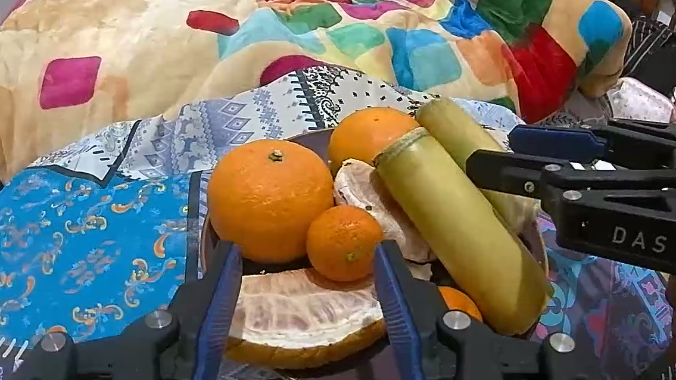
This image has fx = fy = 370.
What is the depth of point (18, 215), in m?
0.203
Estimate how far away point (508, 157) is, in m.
0.147
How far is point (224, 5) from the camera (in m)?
0.609
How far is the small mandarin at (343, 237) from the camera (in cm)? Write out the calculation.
Real span ~ 3.5 cm
Endpoints: (329, 282), (354, 206)
Apparent span = sqrt((354 - 329)**2 + (282 - 206)**2) = 80 px
Depth = focal length * real span / apparent span = 370 * 3.5 / 80 = 16.2 cm
